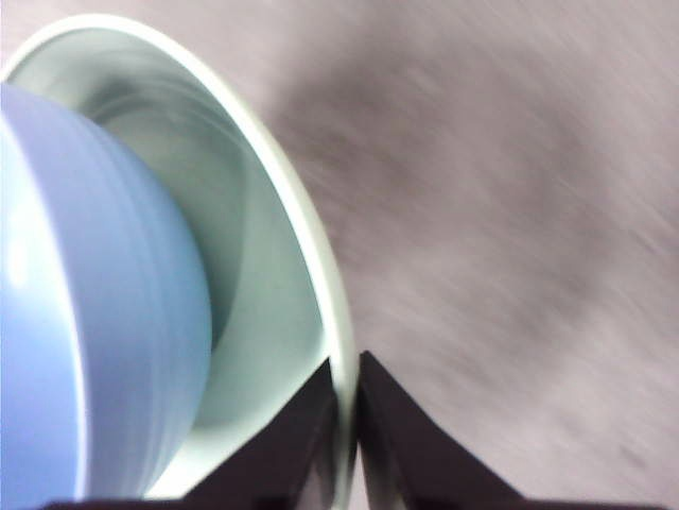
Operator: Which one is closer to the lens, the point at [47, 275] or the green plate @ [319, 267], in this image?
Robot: the green plate @ [319, 267]
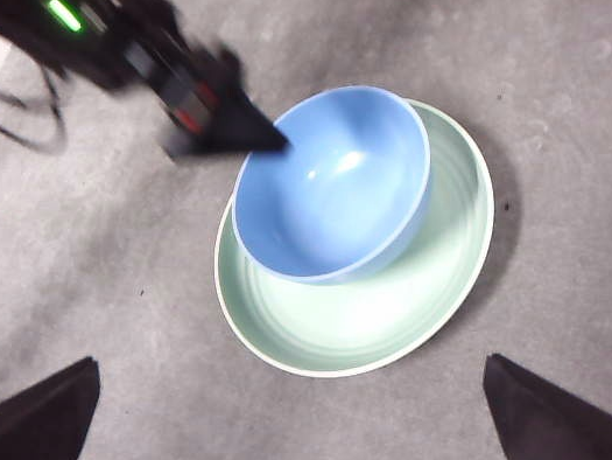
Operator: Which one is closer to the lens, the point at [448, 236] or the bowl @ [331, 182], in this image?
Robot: the point at [448, 236]
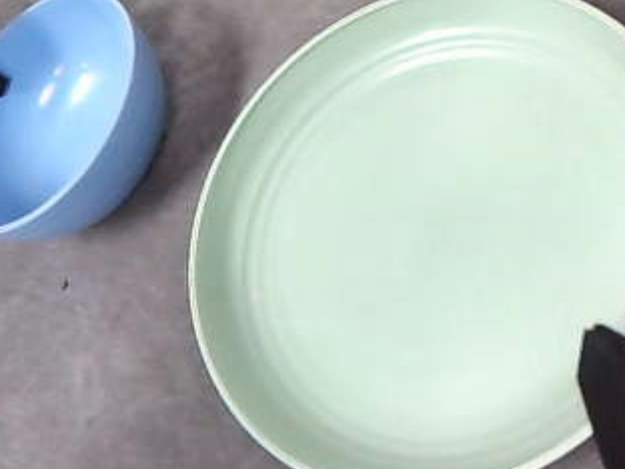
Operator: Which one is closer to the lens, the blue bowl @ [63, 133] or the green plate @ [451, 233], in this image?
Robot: the green plate
